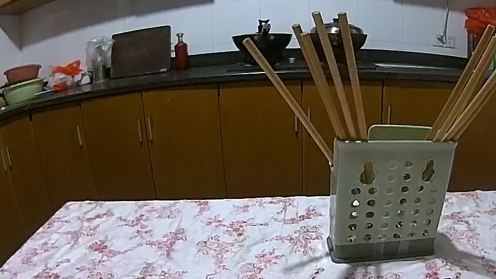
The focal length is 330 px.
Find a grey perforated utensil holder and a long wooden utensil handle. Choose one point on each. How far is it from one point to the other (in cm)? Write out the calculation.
Grey perforated utensil holder: pixel (390, 187), depth ~ 34.4 cm
Long wooden utensil handle: pixel (348, 44), depth ~ 25.3 cm
Gap across the image ~ 13.1 cm
Depth gap = 34.4 - 25.3 = 9.1 cm
Distance = sqrt(gap across the image**2 + depth gap**2) = sqrt(13.1**2 + 9.1**2) = 16.0 cm
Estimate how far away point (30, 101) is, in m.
1.45
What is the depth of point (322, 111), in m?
1.51
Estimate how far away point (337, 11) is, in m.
1.83
